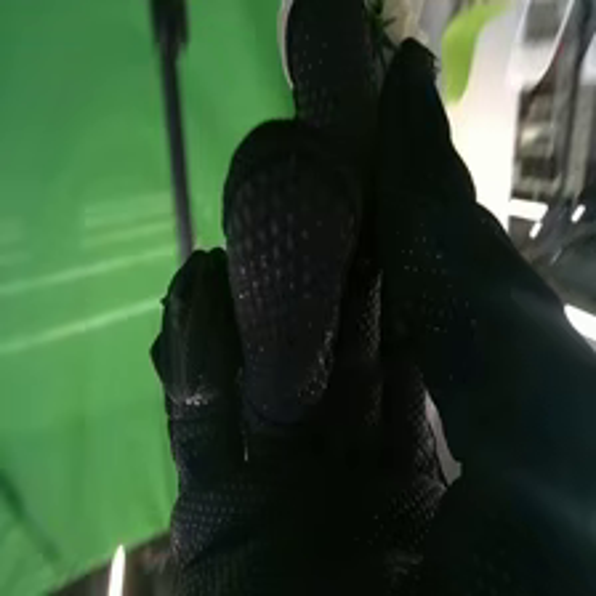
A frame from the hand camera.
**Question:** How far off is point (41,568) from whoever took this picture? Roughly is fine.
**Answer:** 43 in

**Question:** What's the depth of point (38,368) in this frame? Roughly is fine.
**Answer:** 39 in

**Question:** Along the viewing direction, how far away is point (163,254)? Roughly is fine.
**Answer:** 44 in

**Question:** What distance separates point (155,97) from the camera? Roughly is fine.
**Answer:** 40 in

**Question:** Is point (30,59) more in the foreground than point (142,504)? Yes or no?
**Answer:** Yes

